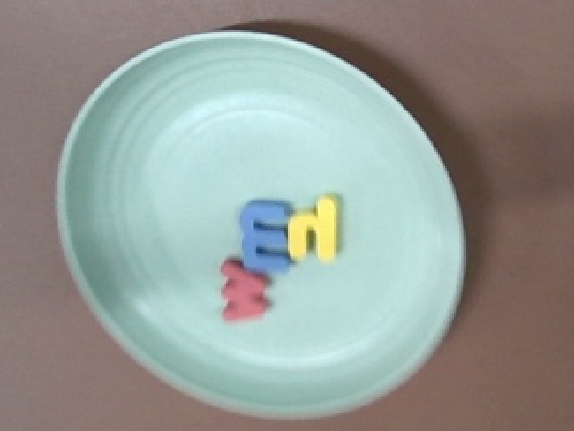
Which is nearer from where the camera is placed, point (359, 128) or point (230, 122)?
point (359, 128)

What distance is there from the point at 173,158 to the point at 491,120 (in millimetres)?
156

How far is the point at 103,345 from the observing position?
1.367 feet

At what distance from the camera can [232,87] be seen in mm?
324

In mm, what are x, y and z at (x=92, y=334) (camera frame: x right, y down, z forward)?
(-112, 70, 416)

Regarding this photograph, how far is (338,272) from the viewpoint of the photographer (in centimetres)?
34.8

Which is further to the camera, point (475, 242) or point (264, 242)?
point (264, 242)

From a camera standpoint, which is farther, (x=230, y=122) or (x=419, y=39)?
(x=230, y=122)

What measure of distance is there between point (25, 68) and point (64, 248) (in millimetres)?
99

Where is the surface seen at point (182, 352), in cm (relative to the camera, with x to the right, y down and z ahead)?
(-5.6, 7.5, 38.3)

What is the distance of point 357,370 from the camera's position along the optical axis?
0.354m

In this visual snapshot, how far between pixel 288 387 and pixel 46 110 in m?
0.190

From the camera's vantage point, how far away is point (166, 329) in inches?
15.07

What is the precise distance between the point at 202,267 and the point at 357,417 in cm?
12.3

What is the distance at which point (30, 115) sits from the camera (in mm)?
369

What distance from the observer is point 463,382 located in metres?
0.359

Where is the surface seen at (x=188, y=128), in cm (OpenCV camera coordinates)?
(-4.7, -4.2, 34.1)

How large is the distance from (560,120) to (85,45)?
0.226 meters

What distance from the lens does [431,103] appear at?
12.08 inches

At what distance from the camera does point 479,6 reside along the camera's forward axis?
285 millimetres

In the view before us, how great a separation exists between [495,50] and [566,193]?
74 millimetres

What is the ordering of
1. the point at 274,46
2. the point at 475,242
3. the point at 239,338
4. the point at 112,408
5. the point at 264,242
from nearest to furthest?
the point at 274,46 → the point at 475,242 → the point at 264,242 → the point at 239,338 → the point at 112,408

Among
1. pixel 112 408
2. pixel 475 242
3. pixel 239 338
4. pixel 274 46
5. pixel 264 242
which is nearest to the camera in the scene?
pixel 274 46
